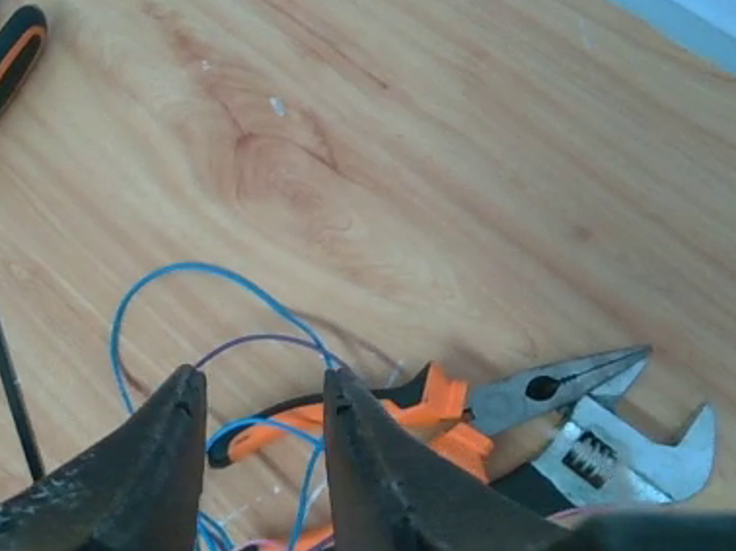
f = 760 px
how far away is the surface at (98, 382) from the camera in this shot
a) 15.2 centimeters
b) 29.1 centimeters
b)
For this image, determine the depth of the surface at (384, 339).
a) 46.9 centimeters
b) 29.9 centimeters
b)
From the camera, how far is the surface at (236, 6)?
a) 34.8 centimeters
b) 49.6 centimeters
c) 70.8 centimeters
a)
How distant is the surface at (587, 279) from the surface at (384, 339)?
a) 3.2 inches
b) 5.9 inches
a)
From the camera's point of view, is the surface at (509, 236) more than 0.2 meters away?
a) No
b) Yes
b)
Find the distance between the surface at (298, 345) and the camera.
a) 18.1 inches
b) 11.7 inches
b)
